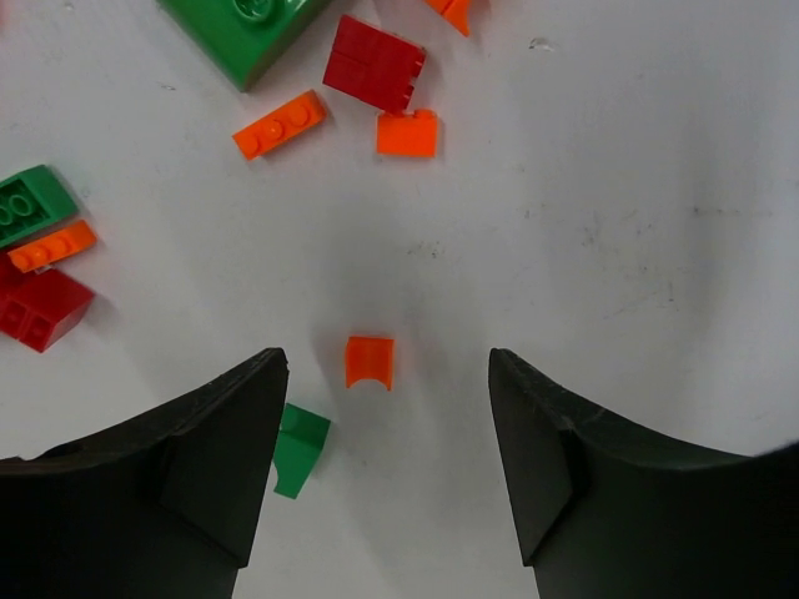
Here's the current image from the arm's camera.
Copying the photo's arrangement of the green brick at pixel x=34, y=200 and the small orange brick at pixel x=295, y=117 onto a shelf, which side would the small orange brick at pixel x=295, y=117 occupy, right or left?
right
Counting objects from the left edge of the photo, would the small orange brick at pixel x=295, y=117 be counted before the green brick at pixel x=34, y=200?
no
